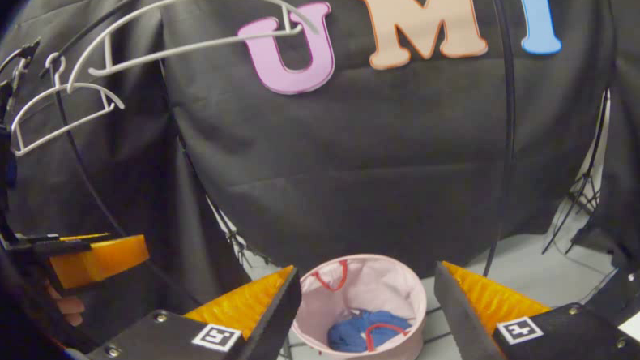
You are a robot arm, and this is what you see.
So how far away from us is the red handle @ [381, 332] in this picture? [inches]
29.9 inches
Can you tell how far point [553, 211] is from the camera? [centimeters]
85.0 centimeters
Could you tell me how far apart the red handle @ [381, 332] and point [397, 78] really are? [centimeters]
95.3 centimeters
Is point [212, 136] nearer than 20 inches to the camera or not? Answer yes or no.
no
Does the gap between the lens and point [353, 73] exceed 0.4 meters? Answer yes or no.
yes
